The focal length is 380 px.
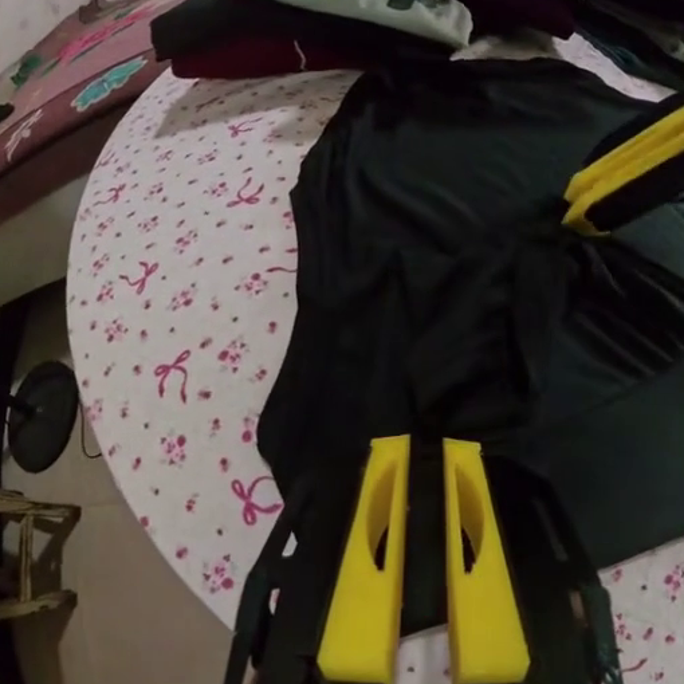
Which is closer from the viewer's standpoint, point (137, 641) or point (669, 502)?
point (669, 502)

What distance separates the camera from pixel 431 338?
7.71 inches

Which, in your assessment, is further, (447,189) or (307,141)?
(307,141)

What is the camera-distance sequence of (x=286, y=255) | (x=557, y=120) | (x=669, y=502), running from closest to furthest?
(x=669, y=502), (x=286, y=255), (x=557, y=120)

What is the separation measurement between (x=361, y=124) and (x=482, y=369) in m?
0.225

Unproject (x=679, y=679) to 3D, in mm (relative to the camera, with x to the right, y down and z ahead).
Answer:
(181, 175, 89)

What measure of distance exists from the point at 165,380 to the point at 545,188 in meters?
0.279

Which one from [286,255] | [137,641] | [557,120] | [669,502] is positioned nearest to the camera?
[669,502]

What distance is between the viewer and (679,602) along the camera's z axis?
0.366 feet

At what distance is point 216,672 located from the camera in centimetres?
71.4

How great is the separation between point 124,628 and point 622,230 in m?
1.346

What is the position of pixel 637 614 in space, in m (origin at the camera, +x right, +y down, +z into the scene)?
(0.148, 0.132, 0.115)

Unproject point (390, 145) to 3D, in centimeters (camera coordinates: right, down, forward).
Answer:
(3.0, -15.1, 27.5)

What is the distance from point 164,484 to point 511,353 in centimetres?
19.8

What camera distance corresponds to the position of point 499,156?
10.31 inches

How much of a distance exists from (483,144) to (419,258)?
0.436 ft

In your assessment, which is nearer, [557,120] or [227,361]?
[227,361]

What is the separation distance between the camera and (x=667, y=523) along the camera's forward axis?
127 millimetres

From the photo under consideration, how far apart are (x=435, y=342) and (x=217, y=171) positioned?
0.746 ft

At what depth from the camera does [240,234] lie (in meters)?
0.255

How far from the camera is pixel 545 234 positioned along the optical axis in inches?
8.74

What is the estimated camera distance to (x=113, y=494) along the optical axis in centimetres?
98.5

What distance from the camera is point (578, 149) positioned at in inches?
10.50
